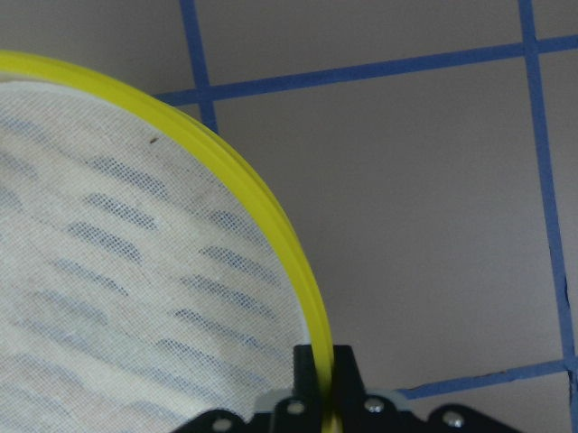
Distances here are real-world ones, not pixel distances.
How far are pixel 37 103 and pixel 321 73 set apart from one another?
188 millimetres

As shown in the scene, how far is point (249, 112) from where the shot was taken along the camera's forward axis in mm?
291

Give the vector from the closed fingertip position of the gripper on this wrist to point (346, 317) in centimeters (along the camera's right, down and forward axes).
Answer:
(2.7, 1.5, 14.4)

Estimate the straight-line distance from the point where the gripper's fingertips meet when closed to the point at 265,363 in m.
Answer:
0.025

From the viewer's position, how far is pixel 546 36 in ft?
0.978

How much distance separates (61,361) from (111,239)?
0.061 metres

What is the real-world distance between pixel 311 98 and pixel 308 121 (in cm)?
1.6

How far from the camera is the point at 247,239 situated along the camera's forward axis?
0.164 meters

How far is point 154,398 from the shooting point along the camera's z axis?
0.585 feet

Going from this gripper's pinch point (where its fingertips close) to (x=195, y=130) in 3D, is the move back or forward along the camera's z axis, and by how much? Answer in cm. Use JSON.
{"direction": "back", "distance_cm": 2.9}

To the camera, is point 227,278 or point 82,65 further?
point 82,65

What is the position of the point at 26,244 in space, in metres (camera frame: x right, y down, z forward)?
(-0.110, 0.013, 0.171)

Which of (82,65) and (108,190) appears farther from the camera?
(82,65)

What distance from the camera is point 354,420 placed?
0.356 ft

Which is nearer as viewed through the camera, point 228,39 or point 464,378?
point 228,39

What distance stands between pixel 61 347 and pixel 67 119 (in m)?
0.097

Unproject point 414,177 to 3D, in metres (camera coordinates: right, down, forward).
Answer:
(0.086, -0.026, 0.300)

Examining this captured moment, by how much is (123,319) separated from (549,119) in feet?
1.014

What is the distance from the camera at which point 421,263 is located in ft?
0.999

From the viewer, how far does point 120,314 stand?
0.576 ft

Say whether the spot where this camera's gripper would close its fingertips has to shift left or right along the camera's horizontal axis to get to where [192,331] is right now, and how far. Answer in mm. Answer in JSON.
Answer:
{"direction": "left", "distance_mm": 53}

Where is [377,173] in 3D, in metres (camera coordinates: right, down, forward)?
(0.060, -0.029, 0.298)

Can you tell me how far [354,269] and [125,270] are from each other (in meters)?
0.173

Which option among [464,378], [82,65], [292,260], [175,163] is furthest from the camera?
[464,378]

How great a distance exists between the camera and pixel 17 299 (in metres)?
0.176

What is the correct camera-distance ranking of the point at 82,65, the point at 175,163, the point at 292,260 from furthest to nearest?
1. the point at 82,65
2. the point at 175,163
3. the point at 292,260

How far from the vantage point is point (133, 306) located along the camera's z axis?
17.5 cm
